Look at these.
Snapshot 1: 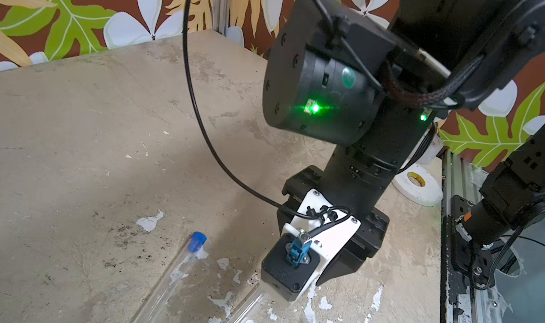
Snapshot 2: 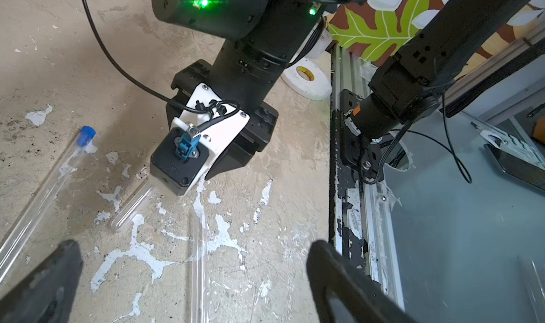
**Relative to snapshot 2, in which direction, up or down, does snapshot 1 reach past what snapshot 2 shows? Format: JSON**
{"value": "up"}

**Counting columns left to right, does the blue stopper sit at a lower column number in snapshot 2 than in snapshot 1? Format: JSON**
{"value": "yes"}

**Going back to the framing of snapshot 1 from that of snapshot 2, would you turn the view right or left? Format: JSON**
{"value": "left"}

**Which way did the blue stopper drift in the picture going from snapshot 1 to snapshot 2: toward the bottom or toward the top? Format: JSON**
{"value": "toward the top"}

